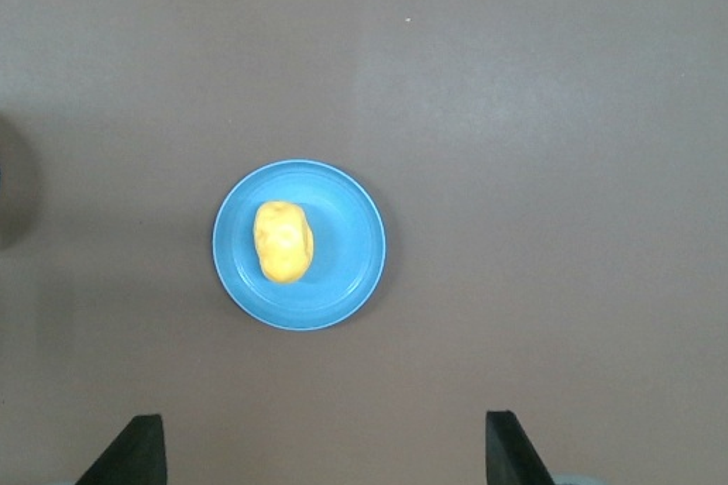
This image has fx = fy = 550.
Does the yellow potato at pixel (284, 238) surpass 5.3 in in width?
No

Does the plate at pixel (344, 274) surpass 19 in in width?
No

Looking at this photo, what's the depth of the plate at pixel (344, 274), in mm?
643

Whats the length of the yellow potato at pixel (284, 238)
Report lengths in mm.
88

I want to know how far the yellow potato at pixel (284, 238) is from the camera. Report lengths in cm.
58.7

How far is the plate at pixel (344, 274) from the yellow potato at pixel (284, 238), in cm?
9.5

